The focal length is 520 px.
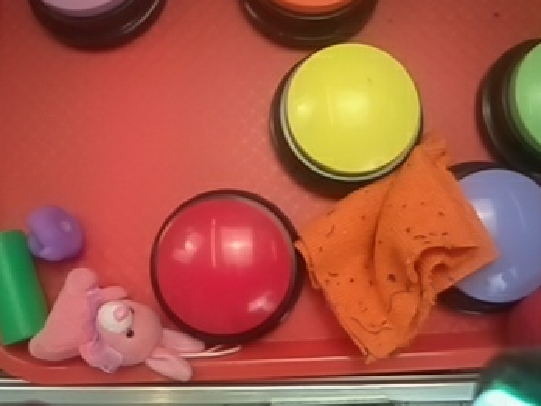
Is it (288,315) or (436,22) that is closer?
(288,315)

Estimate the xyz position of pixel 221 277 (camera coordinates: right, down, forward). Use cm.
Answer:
(-2.6, 3.9, 26.8)

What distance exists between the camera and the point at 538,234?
29.2cm

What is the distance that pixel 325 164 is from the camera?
0.286 metres

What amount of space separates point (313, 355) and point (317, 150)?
0.384 ft

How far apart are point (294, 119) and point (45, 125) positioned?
15.3cm

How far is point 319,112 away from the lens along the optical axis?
0.947 feet

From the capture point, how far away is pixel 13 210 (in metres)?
0.307

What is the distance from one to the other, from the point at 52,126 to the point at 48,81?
0.029 m

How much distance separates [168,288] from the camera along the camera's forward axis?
27.0 centimetres

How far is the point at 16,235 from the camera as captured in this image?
273 mm

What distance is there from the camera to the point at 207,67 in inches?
12.69

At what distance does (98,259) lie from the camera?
11.86 inches

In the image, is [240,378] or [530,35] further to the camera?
[530,35]

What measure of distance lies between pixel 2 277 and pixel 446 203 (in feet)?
0.786

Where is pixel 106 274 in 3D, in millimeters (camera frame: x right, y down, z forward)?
(-96, 41, 300)

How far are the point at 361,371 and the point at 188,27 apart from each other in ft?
0.767

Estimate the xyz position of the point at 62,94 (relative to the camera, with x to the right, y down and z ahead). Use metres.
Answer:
(-0.127, -0.067, 0.320)

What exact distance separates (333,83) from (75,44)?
0.162 metres

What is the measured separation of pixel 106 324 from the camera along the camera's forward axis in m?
0.264

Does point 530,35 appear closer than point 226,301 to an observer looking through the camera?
No
